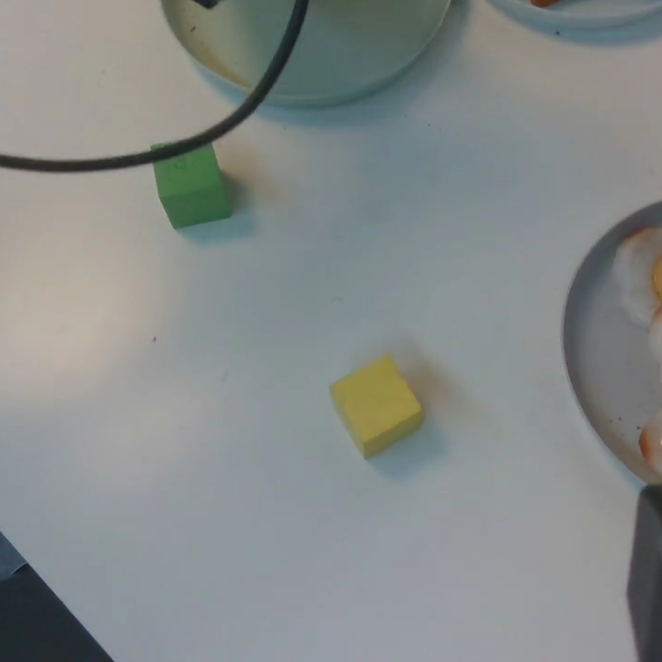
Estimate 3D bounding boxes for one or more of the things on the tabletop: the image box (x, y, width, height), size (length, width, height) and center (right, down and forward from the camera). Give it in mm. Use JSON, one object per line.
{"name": "yellow cube", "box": [331, 354, 93, 104], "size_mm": [37, 37, 37], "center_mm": [23, 42, 431]}
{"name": "green cube", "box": [154, 145, 79, 84], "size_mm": [36, 28, 37], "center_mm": [-79, -80, 490]}

